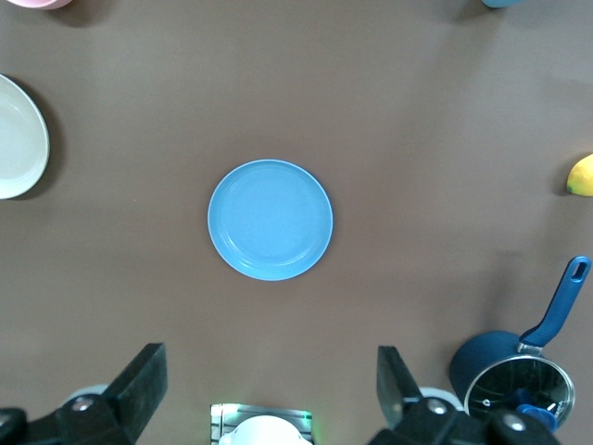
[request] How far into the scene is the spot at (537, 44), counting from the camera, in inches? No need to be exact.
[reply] 20 inches.
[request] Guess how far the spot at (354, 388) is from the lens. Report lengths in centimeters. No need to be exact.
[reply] 67 centimeters.
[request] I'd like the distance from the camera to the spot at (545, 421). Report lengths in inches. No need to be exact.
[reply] 21 inches.
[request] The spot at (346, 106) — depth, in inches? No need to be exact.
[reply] 21 inches.
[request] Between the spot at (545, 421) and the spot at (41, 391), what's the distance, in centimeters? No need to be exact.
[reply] 89 centimeters.
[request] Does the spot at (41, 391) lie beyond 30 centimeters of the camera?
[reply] Yes.
